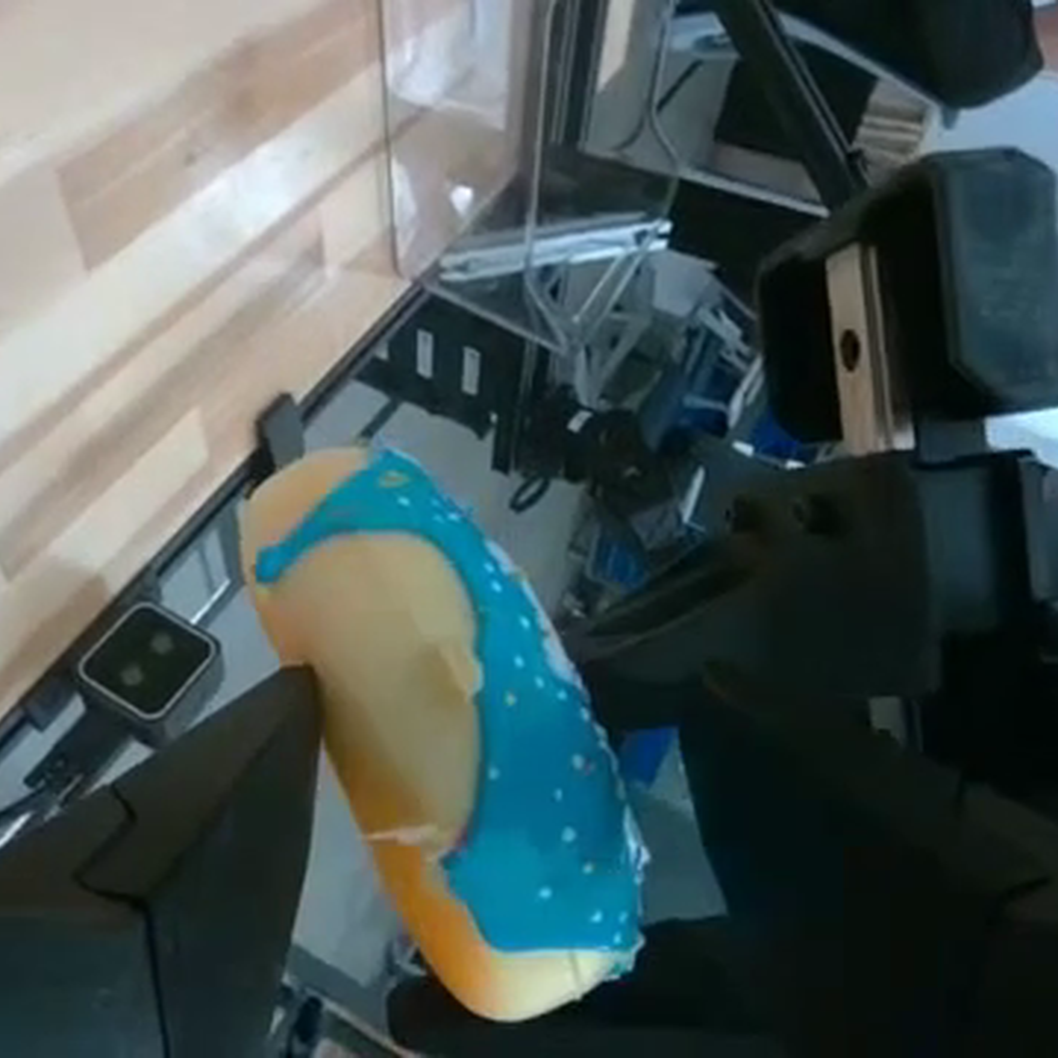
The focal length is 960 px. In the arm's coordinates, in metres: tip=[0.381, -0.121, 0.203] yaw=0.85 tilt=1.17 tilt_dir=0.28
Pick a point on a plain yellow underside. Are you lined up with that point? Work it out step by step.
Plain yellow underside: pixel (395, 683)
Going straight down, the gripper lands at: (514, 705)
Offset right in the picture ~ -0.005 m
Offset up in the picture ~ 0.005 m
Picture right, in the arm's axes = (cos(yaw), sin(yaw)) = (cos(0.85), sin(0.85)) = (0.660, 0.751)
Picture up, in the arm's axes = (-sin(yaw), cos(yaw)) = (-0.751, 0.660)
Move = offset right * picture right + offset up * picture up = -0.005 * (0.660, 0.751) + 0.005 * (-0.751, 0.660) = (-0.007, 0.000) m
Target = tip + move = (0.381, -0.121) + (-0.007, 0.000) = (0.374, -0.121) m
Length of the move = sqrt((-0.007)**2 + 0.000**2) = 0.007 m
Lined up (within 0.02 m)? 0.007 < 0.02, so yes
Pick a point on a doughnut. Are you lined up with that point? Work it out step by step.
Doughnut: pixel (451, 765)
Going straight down, the gripper lands at: (514, 705)
Offset right in the picture ~ -0.011 m
Offset up in the picture ~ 0.000 m
Picture right, in the arm's axes = (cos(yaw), sin(yaw)) = (cos(0.85), sin(0.85)) = (0.660, 0.751)
Picture up, in the arm's axes = (-sin(yaw), cos(yaw)) = (-0.751, 0.660)
Move = offset right * picture right + offset up * picture up = -0.011 * (0.660, 0.751) + 0.000 * (-0.751, 0.660) = (-0.007, -0.008) m
Target = tip + move = (0.381, -0.121) + (-0.007, -0.008) = (0.374, -0.129) m
Length of the move = sqrt((-0.007)**2 + (-0.008)**2) = 0.011 m
Lined up (within 0.02 m)? 0.011 < 0.02, so yes
